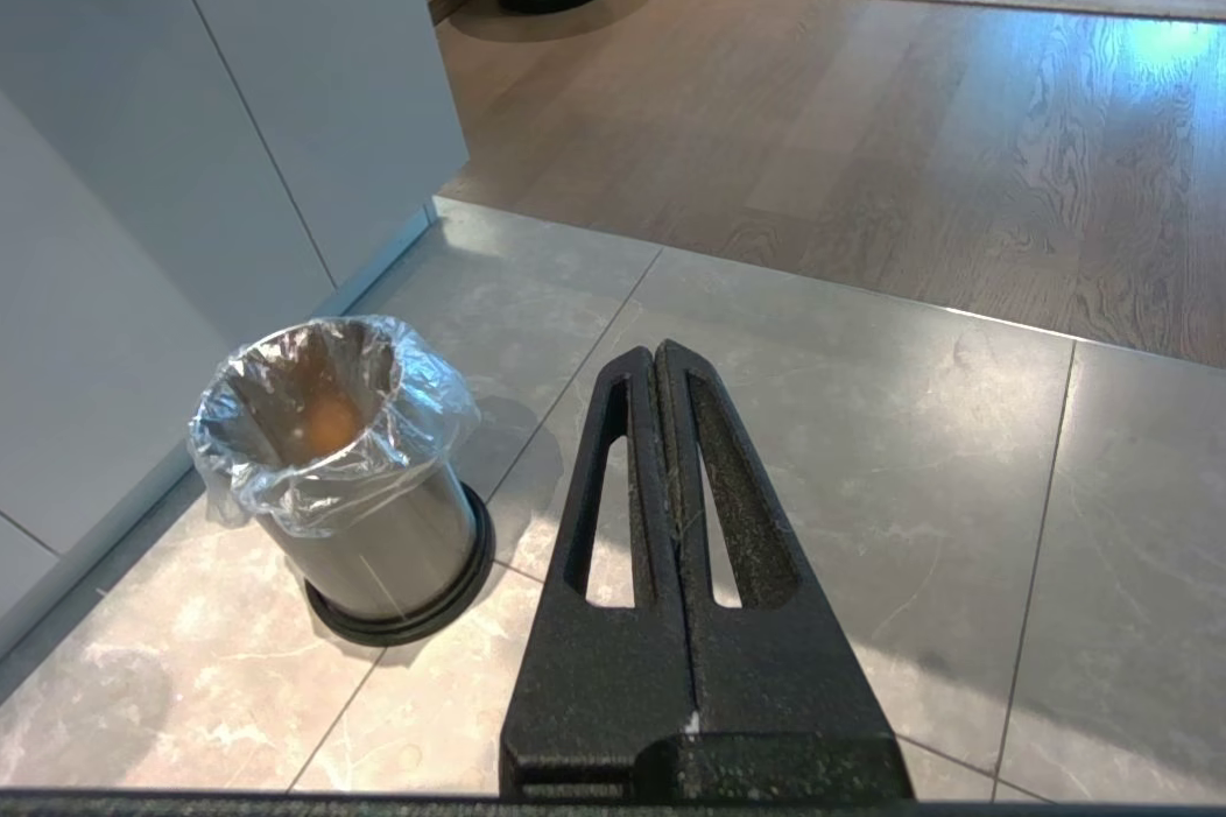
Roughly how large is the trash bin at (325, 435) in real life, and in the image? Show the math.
Physical size ≈ 35.9 cm
Edge pixels: (237, 351), (482, 584)
Size in the image = √((482 - 237)² + (584 - 351)²) = 338 px
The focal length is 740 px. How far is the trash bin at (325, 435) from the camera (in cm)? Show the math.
Distance from the camera = focal length · physical size / size in the image = 740 · 35.9 / 338 = 78.6 cm
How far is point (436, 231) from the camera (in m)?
1.279
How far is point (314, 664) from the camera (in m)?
0.819
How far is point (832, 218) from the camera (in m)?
1.182
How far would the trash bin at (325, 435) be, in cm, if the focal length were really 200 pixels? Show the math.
Distance from the camera = focal length · physical size / size in the image = 200 · 35.9 / 338 = 21.2 cm
